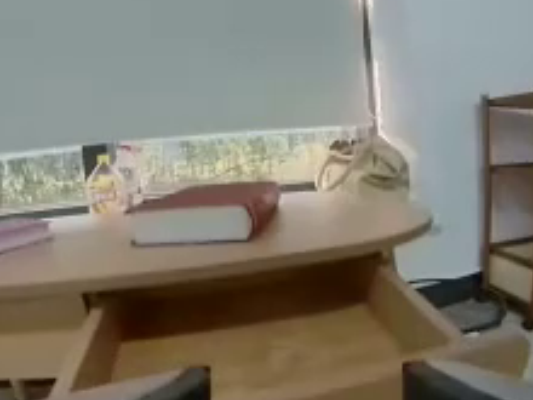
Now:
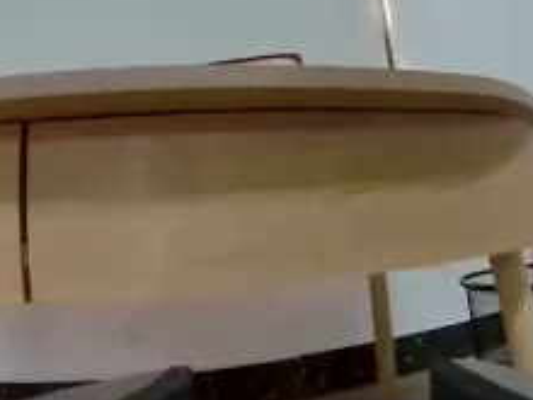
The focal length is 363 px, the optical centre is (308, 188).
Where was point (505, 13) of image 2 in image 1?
out of view
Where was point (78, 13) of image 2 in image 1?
[58, 10]
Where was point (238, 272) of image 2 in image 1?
[216, 360]
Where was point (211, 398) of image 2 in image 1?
hidden
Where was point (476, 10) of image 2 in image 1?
out of view
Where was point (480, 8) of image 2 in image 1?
out of view
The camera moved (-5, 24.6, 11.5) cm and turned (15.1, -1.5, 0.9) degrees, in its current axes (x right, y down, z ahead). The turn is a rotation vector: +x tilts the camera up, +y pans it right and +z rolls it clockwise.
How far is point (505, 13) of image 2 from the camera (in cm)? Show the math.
In image 1: out of view, so can't triangulate
Depth by eye ≈ 110.5 cm
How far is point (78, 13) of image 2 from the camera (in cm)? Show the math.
In image 1: (58, 10)
Lens distortion: too large to triangulate
Depth by eye ≈ 88.6 cm
